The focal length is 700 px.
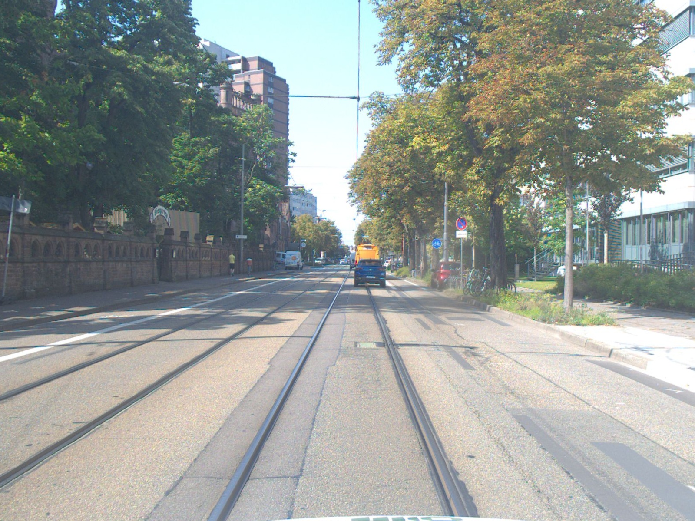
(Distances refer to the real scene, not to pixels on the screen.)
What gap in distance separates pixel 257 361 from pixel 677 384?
610 centimetres

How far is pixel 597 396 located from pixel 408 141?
22.1 meters

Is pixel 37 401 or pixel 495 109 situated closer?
pixel 37 401

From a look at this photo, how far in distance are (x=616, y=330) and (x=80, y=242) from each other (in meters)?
19.8

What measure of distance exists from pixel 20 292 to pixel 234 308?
6594 millimetres

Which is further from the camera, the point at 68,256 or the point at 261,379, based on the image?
the point at 68,256

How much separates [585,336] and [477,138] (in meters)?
11.8

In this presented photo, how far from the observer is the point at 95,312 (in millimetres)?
21266

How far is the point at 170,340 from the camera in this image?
1327 cm

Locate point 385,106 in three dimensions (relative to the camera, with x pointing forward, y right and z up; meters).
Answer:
(30.14, 1.64, 6.32)

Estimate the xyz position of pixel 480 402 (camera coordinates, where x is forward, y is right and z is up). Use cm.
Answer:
(790, 151, -153)

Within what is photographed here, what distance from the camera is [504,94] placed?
17.5m

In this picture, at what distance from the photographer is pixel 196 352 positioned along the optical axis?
11651 millimetres

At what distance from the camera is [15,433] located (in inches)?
247

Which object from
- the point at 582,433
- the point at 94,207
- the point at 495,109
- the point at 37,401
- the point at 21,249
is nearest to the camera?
the point at 582,433

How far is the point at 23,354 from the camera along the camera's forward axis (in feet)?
38.1

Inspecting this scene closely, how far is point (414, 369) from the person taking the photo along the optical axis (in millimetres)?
10101

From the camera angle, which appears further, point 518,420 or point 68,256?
point 68,256

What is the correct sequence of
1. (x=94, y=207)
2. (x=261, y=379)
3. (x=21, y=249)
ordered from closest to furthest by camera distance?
(x=261, y=379), (x=21, y=249), (x=94, y=207)

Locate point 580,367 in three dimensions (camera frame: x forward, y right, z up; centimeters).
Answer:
(1085, 365, -160)

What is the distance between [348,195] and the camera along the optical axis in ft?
260

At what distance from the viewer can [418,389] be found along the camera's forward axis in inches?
332

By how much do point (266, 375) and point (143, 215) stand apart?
1338 inches
